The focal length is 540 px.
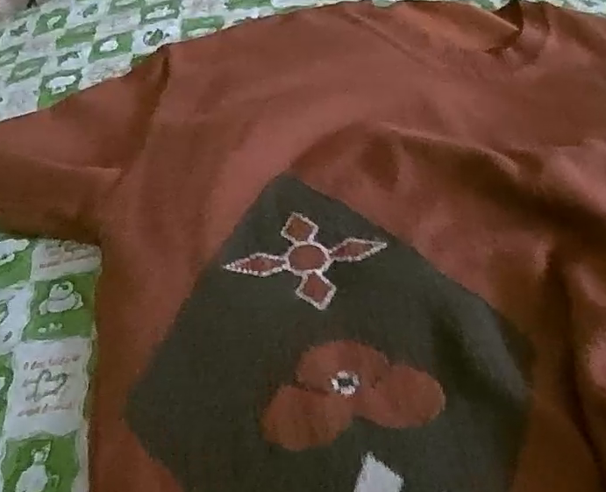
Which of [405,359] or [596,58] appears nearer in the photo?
[405,359]

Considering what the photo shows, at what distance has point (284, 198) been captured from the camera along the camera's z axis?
0.276 m

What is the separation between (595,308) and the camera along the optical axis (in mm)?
209

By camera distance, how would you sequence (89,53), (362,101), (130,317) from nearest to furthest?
(130,317) → (362,101) → (89,53)

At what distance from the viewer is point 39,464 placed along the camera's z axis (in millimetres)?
189

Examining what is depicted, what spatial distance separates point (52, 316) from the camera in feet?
0.811

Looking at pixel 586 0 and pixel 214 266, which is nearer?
pixel 214 266

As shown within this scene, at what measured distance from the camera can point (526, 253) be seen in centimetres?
24.9

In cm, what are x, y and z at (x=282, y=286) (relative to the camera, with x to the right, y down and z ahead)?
(-0.9, 1.8, 23.6)

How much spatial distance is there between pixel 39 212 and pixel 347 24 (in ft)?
0.860

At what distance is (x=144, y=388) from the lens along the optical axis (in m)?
0.201

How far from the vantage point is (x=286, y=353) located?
21.0 cm

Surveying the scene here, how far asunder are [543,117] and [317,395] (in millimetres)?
257

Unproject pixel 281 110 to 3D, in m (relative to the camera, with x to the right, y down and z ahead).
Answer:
(-0.013, -0.085, 0.328)

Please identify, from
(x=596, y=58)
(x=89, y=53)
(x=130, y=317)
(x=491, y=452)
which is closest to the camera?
(x=491, y=452)

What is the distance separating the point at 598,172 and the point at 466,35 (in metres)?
0.191

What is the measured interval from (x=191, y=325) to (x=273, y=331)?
0.113ft

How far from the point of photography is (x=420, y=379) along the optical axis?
0.200 meters

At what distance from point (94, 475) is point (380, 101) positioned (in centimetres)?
27.5

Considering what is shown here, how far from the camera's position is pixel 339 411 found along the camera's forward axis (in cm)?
19.1

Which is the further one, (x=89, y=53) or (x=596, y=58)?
(x=89, y=53)

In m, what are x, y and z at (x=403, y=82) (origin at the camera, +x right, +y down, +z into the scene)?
(0.068, -0.116, 0.361)
